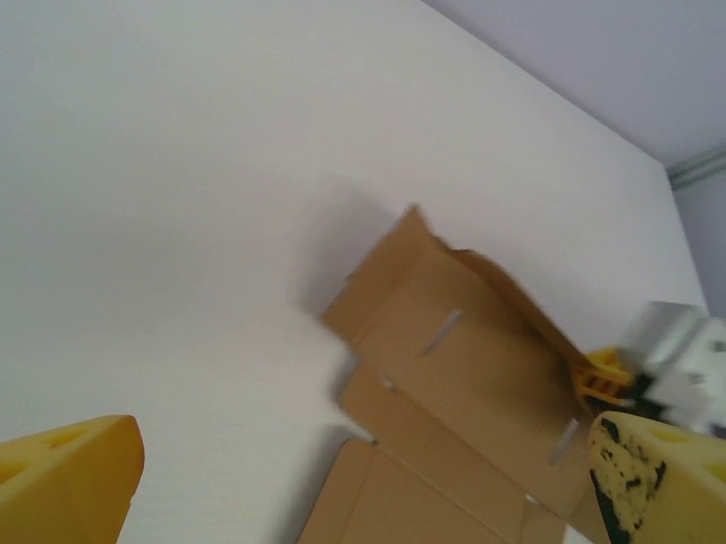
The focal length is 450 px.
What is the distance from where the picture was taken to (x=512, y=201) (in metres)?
0.449

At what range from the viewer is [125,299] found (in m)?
0.227

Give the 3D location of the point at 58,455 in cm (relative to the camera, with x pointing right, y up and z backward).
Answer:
(-5.0, -3.1, -7.3)

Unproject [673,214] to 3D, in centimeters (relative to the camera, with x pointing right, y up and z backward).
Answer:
(48.7, 8.9, -68.2)

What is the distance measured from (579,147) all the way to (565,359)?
331mm

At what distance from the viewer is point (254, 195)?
0.943 ft

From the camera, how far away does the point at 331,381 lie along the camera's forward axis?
0.276 m

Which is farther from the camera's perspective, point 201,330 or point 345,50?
point 345,50

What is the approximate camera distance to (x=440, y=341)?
0.327 meters

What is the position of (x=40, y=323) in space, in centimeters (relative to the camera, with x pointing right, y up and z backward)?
(-14.8, -2.4, -20.4)

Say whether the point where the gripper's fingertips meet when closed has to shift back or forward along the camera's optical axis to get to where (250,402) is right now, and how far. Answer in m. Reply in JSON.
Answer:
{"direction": "forward", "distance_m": 0.152}

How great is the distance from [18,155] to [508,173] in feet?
1.338

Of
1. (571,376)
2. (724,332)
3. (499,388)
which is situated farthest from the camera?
(571,376)

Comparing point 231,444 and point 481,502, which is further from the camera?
point 481,502

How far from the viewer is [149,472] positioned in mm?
209

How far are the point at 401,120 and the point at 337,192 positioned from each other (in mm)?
113

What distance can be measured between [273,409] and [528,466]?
204mm

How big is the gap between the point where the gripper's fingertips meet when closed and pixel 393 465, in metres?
0.203

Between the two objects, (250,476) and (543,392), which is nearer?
(250,476)

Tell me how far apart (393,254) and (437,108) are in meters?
0.198

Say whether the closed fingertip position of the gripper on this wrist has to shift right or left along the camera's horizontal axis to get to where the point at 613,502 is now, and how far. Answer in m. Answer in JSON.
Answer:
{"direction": "right", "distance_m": 0.047}

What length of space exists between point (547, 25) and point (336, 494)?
0.562m

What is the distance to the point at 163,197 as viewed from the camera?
0.836 ft

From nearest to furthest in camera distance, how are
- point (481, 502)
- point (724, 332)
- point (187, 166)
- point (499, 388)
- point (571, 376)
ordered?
1. point (724, 332)
2. point (187, 166)
3. point (481, 502)
4. point (499, 388)
5. point (571, 376)

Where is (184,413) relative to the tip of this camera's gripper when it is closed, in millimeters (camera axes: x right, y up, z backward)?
(-91, -37, -132)

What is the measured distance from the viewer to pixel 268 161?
11.89 inches

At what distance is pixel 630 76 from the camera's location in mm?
584
